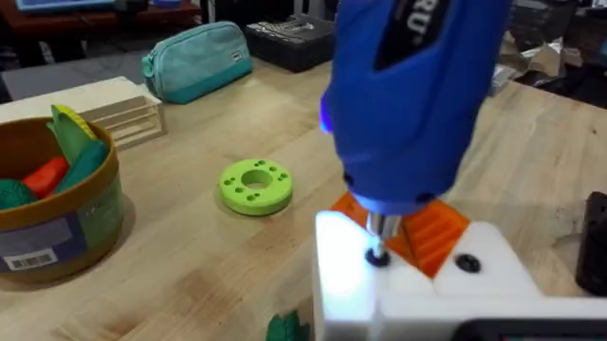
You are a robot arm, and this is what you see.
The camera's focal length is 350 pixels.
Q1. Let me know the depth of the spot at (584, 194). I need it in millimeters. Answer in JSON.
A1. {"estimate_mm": 493}

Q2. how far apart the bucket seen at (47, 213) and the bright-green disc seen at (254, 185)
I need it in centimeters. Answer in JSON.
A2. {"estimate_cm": 21.9}

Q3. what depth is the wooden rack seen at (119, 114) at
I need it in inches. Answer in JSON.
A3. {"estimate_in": 18.3}

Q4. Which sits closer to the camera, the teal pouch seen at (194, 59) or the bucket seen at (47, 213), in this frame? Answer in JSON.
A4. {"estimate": "bucket"}

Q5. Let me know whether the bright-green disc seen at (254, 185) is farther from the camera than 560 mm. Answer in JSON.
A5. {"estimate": false}

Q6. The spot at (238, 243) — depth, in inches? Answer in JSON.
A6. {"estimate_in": 14.2}

